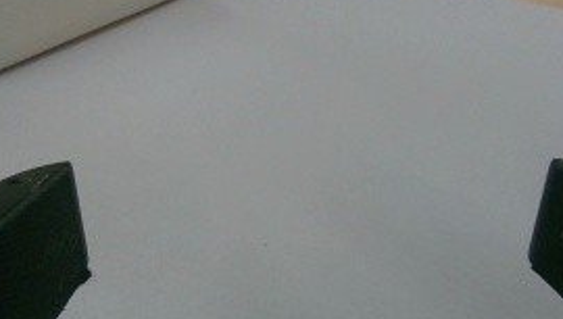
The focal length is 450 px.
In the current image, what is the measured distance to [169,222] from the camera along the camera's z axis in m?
0.21

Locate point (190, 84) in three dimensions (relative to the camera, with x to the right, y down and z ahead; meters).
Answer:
(-0.060, -0.049, 0.300)

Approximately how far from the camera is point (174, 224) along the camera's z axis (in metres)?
0.20

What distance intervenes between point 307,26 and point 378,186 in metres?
0.18

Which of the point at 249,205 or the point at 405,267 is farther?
the point at 249,205

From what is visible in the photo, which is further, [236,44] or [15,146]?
[236,44]

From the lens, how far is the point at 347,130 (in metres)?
0.25

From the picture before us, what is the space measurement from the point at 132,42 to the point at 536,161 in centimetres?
28.8

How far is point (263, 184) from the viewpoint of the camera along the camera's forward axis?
221 millimetres

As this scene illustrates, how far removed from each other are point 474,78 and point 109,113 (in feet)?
0.74

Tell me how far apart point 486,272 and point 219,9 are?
0.31 meters

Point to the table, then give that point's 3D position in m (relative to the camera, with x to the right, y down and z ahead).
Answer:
(301,144), at (0.010, -0.008, 0.243)

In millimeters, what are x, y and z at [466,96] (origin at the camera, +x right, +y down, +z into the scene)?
(106, -36, 266)

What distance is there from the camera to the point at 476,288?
0.17 m

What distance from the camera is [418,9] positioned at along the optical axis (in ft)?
1.20

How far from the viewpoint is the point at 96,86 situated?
12.09 inches

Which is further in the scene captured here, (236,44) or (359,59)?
(236,44)

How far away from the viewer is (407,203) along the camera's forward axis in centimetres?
20.4
